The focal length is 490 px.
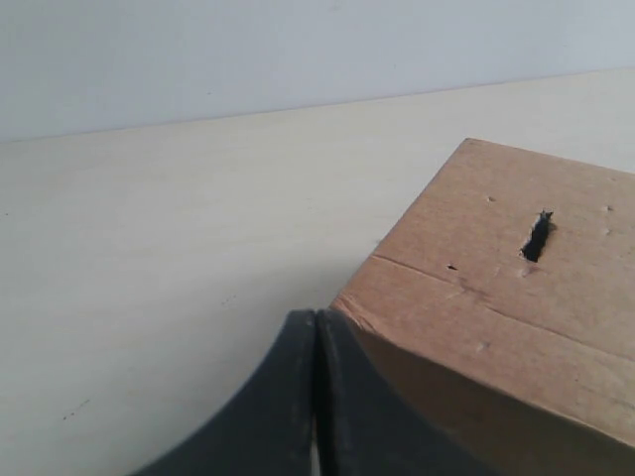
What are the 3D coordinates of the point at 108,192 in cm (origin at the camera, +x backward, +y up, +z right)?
(-51.3, 2.4, -21.6)

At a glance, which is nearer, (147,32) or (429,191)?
(429,191)

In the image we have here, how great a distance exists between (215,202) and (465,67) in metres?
0.401

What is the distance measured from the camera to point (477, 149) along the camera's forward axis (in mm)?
321

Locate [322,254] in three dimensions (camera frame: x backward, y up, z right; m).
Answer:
(-0.413, -0.033, 0.006)

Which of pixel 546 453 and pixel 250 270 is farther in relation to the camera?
pixel 250 270

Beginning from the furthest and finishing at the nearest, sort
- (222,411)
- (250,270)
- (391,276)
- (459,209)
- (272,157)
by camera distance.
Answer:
1. (272,157)
2. (250,270)
3. (459,209)
4. (391,276)
5. (222,411)

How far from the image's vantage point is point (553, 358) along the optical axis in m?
0.182

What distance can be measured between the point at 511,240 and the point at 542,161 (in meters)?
0.090

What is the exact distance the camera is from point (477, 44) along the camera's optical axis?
650 mm

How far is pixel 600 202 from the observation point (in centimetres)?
26.4

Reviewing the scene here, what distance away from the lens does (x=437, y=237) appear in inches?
9.58

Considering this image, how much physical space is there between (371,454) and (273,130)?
569 mm

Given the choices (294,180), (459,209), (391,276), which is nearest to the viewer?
(391,276)

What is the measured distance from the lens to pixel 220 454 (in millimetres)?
61

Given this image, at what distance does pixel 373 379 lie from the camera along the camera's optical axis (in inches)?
3.32

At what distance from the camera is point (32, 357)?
34.3cm

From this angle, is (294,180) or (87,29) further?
(87,29)

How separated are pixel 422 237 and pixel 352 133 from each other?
14.37 inches

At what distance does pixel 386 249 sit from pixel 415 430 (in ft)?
0.556

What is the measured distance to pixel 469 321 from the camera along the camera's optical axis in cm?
19.8

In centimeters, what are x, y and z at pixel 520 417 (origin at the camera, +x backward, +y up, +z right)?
(-17.4, -7.1, 7.2)

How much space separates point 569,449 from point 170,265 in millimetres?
325
